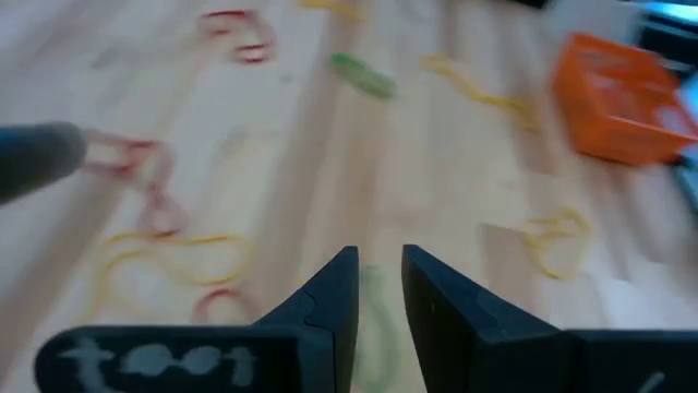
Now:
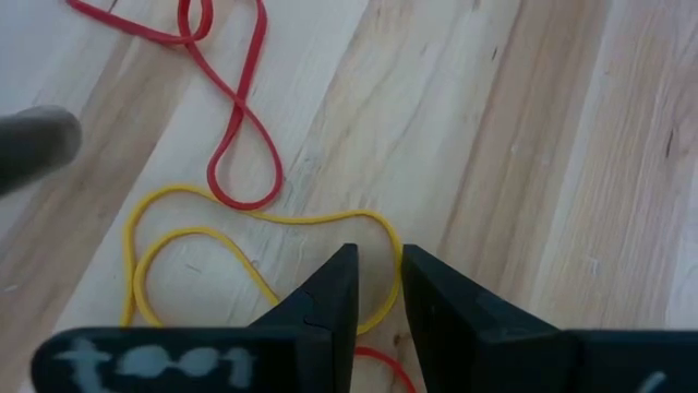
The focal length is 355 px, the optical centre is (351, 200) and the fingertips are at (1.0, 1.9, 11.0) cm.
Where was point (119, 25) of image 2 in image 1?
[86, 169]
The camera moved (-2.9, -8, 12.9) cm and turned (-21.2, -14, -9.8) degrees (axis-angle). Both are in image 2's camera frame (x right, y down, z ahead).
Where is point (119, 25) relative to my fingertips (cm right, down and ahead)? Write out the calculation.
Same point in image 1: (86, 169)
Lens distortion: small
Without the rotation = (86, 169) rotated by (21.2, 14, 9.8) degrees = (199, 2)
Shift in x = 199 - 119 = 80 px
Pixels from centre = 199 - 351 = -152 px
Depth = (focal length × move right - pixels from centre × move ahead) / shift = (355 × (-2.9) - (-152) × 12.9) / 80 = (-1029.5 - (-1960.8)) / 80 = 931.3 / 80 = 11.6 cm
Right of the camera = (x - centre x) × depth / focal length = (119 - 351) × 11.6 / 355 = -7.6 cm
Down from the camera = (y - centre y) × depth / focal length = (25 - 200) × 11.6 / 355 = -5.7 cm
Offset = (right, down, depth) - fingertips = (-7.6, -5.7, 11.6) - (1.0, 1.9, 11.0) = (-8.6, -7.6, 0.6) cm
Between the fingers? no
